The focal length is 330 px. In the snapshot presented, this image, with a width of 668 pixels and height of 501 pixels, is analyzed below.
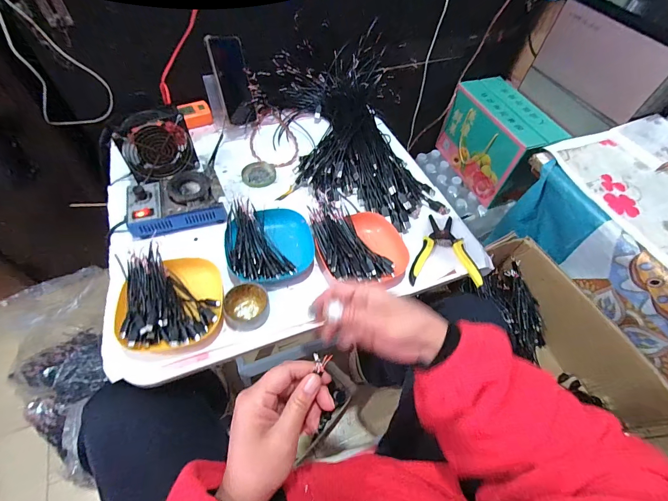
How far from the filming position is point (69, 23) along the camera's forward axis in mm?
552

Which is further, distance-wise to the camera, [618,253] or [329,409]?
[618,253]

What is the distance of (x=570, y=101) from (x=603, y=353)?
0.63 meters

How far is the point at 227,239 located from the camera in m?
0.52

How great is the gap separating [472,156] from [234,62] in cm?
72.3

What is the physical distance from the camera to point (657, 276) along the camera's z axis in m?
0.57

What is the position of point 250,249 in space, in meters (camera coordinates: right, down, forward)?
(-0.133, -0.001, 0.519)

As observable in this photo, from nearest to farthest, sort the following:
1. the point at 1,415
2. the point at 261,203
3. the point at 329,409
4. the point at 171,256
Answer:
1. the point at 329,409
2. the point at 171,256
3. the point at 261,203
4. the point at 1,415

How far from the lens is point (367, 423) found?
86.6 centimetres

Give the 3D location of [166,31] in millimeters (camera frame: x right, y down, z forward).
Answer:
(-315, -413, 612)

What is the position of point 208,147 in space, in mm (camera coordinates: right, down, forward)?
(-273, -223, 704)

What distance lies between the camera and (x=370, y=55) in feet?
2.65

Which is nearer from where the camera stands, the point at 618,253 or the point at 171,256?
the point at 171,256

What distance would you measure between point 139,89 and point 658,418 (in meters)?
1.17

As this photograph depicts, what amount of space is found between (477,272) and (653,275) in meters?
0.33

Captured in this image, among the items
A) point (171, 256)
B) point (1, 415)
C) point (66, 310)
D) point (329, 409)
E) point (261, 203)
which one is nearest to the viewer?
point (329, 409)

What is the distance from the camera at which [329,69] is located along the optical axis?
780 mm

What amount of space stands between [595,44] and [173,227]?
3.351ft

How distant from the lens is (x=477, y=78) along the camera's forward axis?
0.98 meters

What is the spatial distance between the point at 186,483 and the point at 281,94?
0.74 meters

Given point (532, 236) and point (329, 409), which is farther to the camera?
point (532, 236)

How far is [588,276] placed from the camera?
2.221ft

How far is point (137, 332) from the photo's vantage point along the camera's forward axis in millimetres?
428
